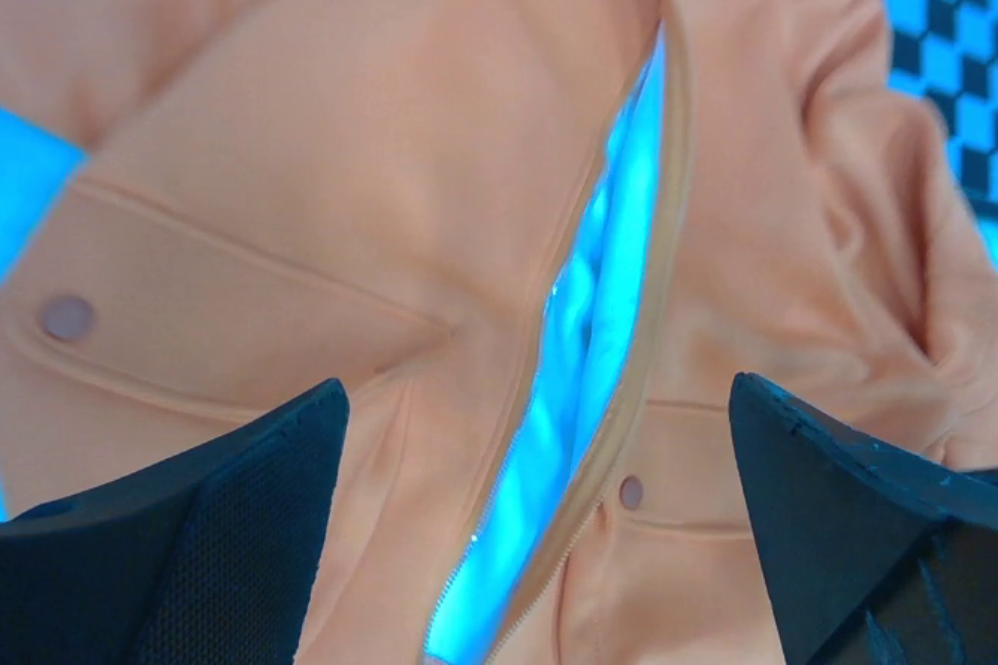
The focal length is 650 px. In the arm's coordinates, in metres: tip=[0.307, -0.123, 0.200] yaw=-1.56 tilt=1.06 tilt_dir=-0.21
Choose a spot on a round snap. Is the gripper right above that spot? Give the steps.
Round snap: at (67, 317)
Spot straight below the gripper: (407, 395)
Offset right in the picture ≈ -0.131 m
Offset up in the picture ≈ 0.026 m
Picture right, in the arm's axes = (cos(yaw), sin(yaw)) = (cos(-1.56), sin(-1.56)) = (0.011, -1.000)
Picture up, in the arm's axes = (-sin(yaw), cos(yaw)) = (1.000, 0.011)
Move = offset right × picture right + offset up × picture up = -0.131 × (0.011, -1.000) + 0.026 × (1.000, 0.011) = (0.025, 0.131) m
New position = tip + move = (0.307, -0.123) + (0.025, 0.131) = (0.332, 0.008) m
Distance to move = √(0.025² + 0.131²) = 0.133 m
Lined up (within 0.02 m)? 0.133 ≥ 0.02, so no
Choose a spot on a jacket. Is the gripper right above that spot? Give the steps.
Jacket: at (339, 108)
Spot straight below the gripper: (407, 395)
Offset right in the picture ≈ -0.039 m
Offset up in the picture ≈ 0.131 m
Picture right, in the arm's axes = (cos(yaw), sin(yaw)) = (cos(-1.56), sin(-1.56)) = (0.011, -1.000)
Picture up, in the arm's axes = (-sin(yaw), cos(yaw)) = (1.000, 0.011)
Move = offset right × picture right + offset up × picture up = -0.039 × (0.011, -1.000) + 0.131 × (1.000, 0.011) = (0.131, 0.040) m
New position = tip + move = (0.307, -0.123) + (0.131, 0.040) = (0.438, -0.083) m
Distance to move = √(0.131² + 0.040²) = 0.137 m
Lined up (within 0.02 m)? 0.137 ≥ 0.02, so no
